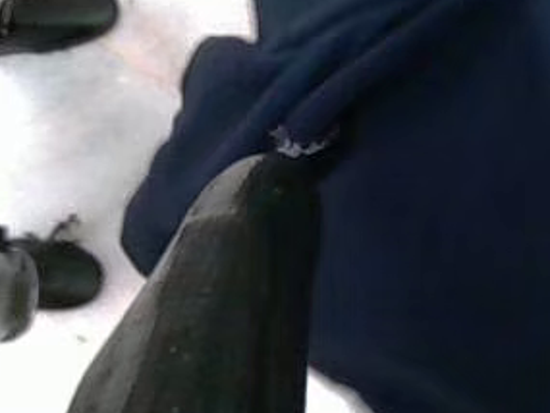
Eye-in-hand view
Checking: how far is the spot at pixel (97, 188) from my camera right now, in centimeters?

Approximately 80.0 centimeters.

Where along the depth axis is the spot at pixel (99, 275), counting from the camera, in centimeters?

Approximately 79.2 centimeters.

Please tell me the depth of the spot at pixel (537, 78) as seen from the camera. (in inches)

Approximately 3.7 inches.

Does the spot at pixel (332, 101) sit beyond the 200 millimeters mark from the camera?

No.

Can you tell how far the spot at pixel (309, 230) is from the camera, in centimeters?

Approximately 8.7 centimeters.

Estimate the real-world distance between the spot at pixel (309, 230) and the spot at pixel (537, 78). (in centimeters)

Approximately 3.5 centimeters.

